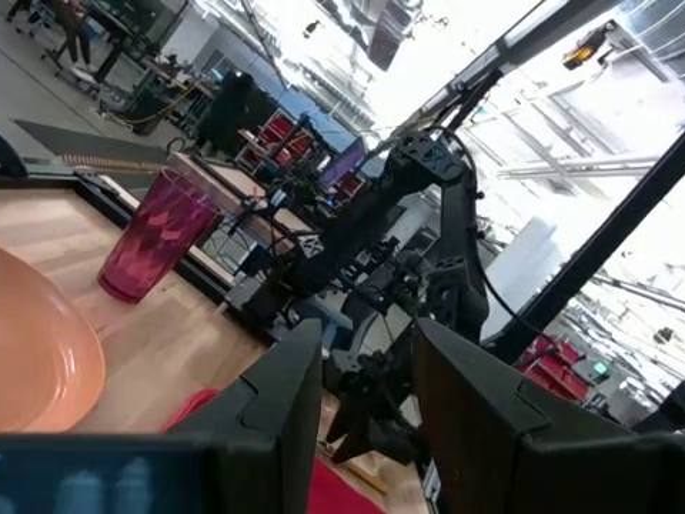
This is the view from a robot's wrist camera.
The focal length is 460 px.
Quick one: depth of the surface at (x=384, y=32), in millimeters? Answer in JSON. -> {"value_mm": 4791}
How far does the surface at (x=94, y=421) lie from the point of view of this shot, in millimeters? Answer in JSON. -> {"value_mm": 371}
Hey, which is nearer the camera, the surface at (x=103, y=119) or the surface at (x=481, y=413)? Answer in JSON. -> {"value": "surface at (x=481, y=413)"}
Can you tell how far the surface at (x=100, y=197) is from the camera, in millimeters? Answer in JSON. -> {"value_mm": 748}
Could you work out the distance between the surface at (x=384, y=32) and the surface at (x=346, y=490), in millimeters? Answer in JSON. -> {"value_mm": 5011}
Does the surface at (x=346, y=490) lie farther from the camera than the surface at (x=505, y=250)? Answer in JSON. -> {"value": false}
